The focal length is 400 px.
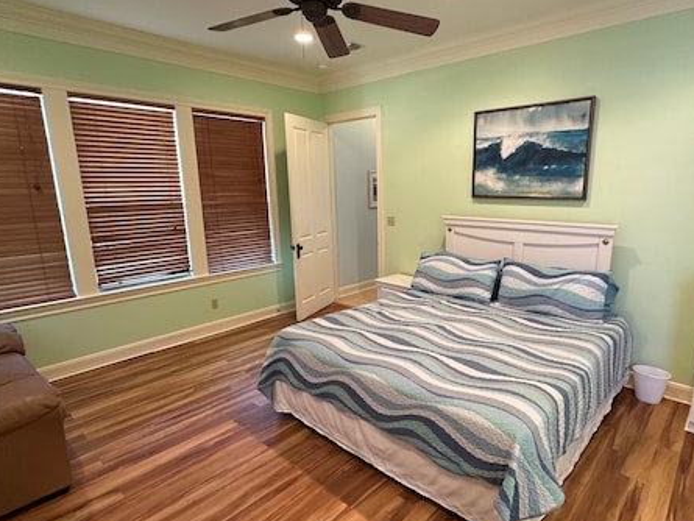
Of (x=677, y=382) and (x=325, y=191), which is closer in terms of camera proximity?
(x=677, y=382)

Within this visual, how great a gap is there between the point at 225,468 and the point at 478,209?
279cm

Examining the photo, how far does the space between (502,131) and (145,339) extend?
3.67m

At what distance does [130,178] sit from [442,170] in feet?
9.11

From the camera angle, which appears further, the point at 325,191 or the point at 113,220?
the point at 325,191

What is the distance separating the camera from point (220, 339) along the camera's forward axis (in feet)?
13.7

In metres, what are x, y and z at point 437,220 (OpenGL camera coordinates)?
(0.93, 0.39, -3.91)

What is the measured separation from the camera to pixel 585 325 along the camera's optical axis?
2.46m

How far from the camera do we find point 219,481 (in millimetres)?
2155

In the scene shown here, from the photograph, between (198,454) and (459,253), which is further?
(459,253)

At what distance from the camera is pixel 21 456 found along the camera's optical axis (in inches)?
78.6

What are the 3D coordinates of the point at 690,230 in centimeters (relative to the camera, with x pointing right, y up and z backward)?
(228, 20, -241)

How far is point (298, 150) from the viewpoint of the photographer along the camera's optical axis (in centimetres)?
435

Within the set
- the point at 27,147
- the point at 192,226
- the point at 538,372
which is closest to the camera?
the point at 538,372

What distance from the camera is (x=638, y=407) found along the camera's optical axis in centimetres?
251

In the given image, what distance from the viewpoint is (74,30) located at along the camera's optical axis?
326 cm

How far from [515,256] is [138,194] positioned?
332 cm

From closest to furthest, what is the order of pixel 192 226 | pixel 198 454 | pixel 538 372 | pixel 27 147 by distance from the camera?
1. pixel 538 372
2. pixel 198 454
3. pixel 27 147
4. pixel 192 226

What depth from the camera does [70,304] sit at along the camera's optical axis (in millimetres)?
3469

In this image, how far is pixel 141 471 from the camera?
2.27 metres

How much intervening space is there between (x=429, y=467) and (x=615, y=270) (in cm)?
208

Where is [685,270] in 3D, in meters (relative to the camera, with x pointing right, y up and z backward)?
(2.29, -0.07, -2.45)

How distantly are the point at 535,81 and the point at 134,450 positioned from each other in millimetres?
3755
